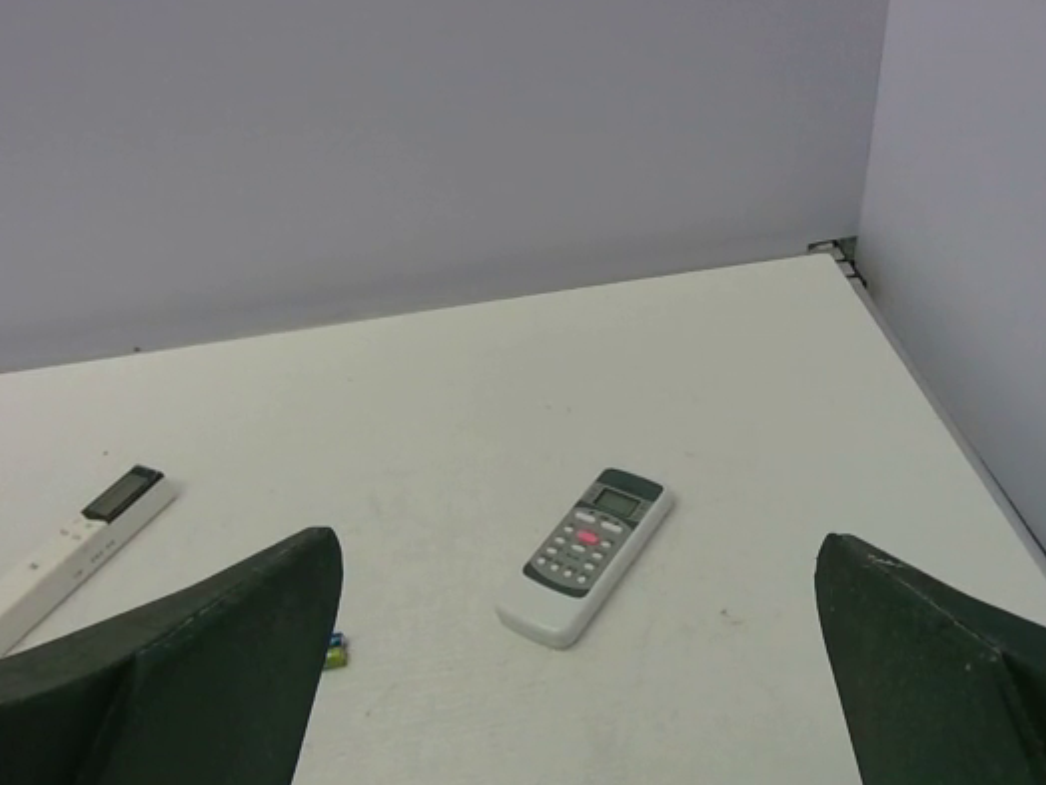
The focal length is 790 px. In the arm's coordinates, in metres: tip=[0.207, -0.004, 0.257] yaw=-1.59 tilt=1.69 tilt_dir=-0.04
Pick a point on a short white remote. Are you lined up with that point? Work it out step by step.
Short white remote: at (565, 582)
Going straight down, the gripper lands: below the image
Gap right in the image ≈ -0.042 m
Gap up in the image ≈ 0.188 m
Image right, in the arm's axes = (cos(yaw), sin(yaw)) = (cos(-1.59), sin(-1.59)) = (-0.019, -1.000)
Image up, in the arm's axes = (-sin(yaw), cos(yaw)) = (1.000, -0.019)
Move = gap right × image right + gap up × image up = -0.042 × (-0.019, -1.000) + 0.188 × (1.000, -0.019) = (0.189, 0.038) m
New position = tip + move = (0.207, -0.004) + (0.189, 0.038) = (0.396, 0.034) m
Distance to move = √(0.189² + 0.038²) = 0.193 m
Lined up (within 0.02 m)? 0.193 ≥ 0.02, so no
